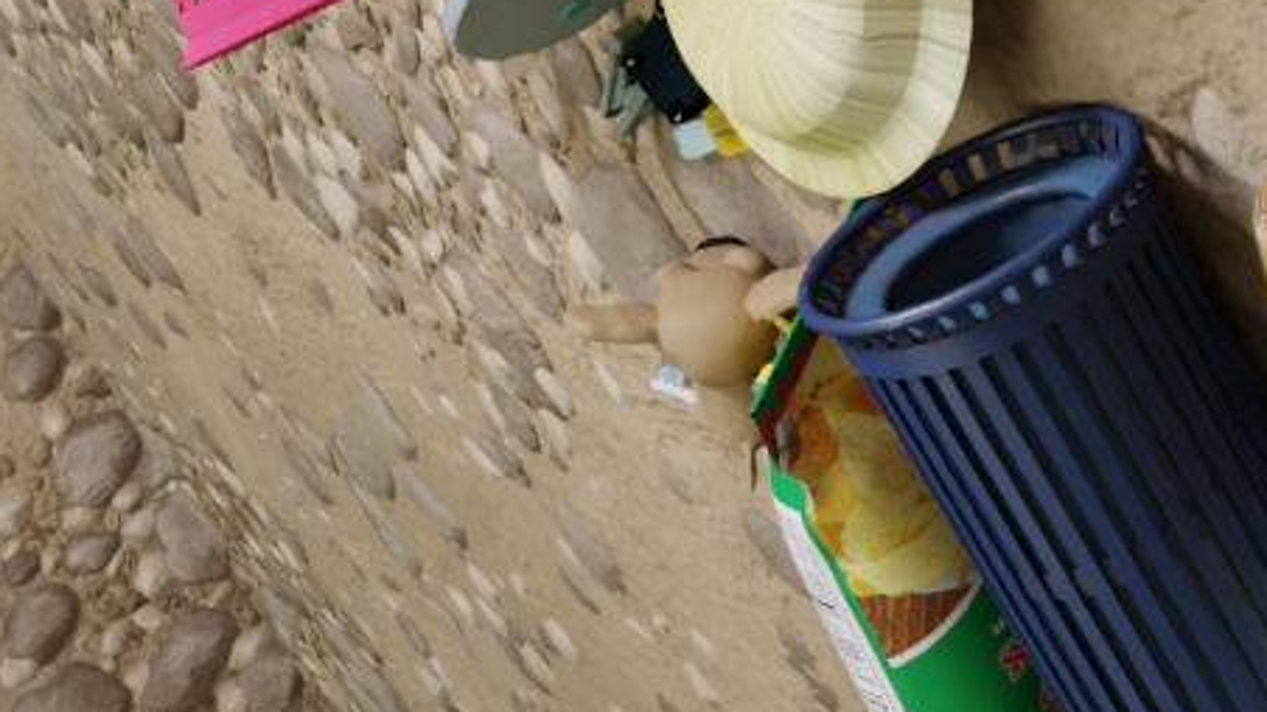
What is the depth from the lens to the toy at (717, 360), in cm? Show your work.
Opposite edges: (563, 315), (757, 474)
Physical size across the view ≈ 12.2 cm
Apparent size = √((757 − 563)² + (474 − 315)²) = 251 px
Focal length ≈ 2570 px
Depth = focal length × physical size / apparent size = 2570 × 12.2 / 251 = 124.9 cm
